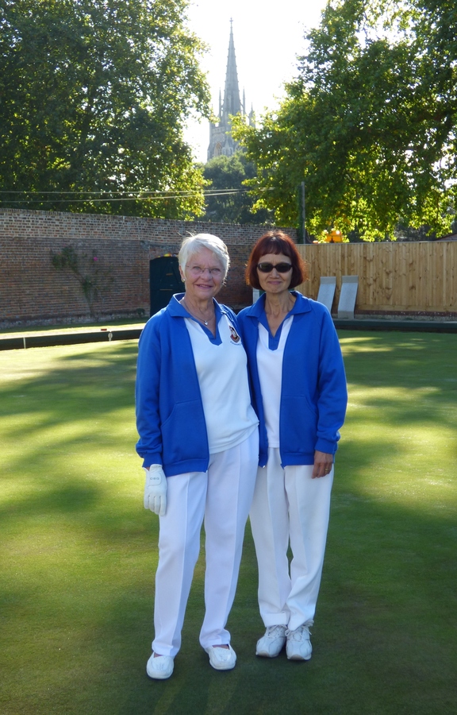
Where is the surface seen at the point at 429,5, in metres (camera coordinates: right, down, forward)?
(6.28, -10.97, 23.78)

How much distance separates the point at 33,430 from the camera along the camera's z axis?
7070mm

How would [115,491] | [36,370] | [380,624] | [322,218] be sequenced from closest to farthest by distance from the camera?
[380,624], [115,491], [36,370], [322,218]

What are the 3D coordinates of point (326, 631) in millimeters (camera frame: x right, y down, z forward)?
(389, 1089, 3023)

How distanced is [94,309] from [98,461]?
1809 cm

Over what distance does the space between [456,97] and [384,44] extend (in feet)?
9.86

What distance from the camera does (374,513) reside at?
4.49m

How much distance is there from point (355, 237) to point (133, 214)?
2454cm

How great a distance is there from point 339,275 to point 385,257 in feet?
5.60

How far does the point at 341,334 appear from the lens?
18844 mm

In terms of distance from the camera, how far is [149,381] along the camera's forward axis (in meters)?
2.66

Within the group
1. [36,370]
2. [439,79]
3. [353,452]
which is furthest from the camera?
[439,79]

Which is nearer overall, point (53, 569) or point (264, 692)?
point (264, 692)

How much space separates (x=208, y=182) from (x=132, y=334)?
20048 millimetres

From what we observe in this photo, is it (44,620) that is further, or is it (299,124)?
(299,124)

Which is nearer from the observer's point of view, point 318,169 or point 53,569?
point 53,569

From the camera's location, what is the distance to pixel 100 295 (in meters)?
23.7

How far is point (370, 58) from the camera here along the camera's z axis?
992 inches

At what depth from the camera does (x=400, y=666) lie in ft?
8.95

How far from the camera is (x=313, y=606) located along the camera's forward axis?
2.96 meters

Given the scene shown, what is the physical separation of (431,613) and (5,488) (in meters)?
3.03

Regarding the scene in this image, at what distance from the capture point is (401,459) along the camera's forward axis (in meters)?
5.77

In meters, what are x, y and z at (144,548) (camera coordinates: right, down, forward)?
(-0.44, 1.00, 3.98)
